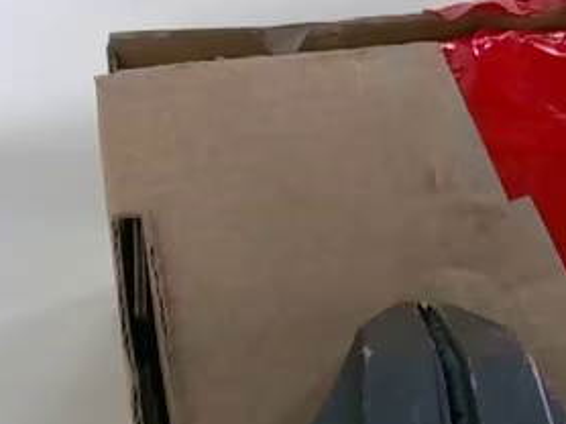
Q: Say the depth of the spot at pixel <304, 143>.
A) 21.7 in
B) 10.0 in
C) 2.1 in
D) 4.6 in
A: D
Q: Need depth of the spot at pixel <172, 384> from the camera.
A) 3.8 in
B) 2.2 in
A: A
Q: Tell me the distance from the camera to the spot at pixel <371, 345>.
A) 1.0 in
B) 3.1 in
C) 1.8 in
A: B
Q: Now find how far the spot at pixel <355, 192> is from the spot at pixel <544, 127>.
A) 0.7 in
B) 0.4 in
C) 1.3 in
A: C
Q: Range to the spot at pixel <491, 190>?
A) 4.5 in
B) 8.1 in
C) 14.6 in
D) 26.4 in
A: A
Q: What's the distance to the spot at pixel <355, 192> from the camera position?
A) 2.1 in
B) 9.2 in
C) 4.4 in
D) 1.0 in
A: C
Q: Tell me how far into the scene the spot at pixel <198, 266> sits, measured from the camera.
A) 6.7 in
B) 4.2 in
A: B
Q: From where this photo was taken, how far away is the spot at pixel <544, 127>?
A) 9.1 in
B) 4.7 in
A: B
